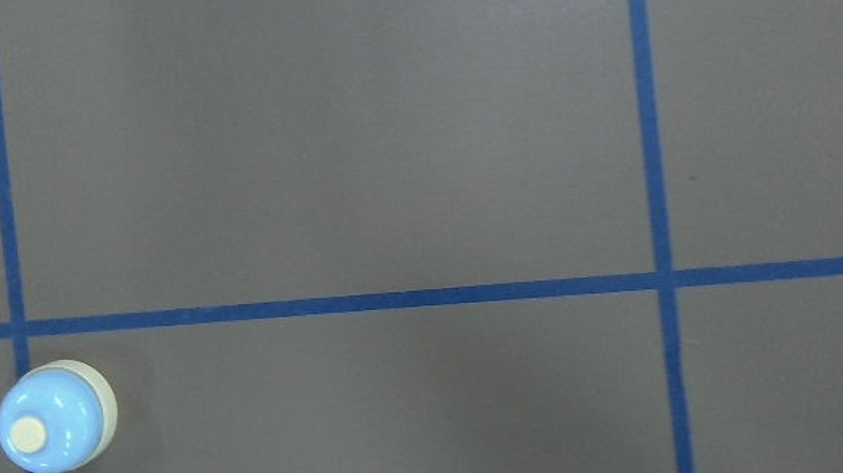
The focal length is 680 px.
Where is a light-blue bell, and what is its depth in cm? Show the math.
Pixel: (56, 422)
Opposite edges: (35, 368), (77, 466)
Span in pixels = sqrt((77 - 35)^2 + (466 - 368)^2) = 107 px
Physical span: about 6.2 cm
Depth = focal length * physical span / span in pixels = 680 * 6.2 / 107 = 39.4 cm
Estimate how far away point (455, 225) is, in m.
0.405
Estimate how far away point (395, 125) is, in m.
0.407
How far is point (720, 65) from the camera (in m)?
0.391
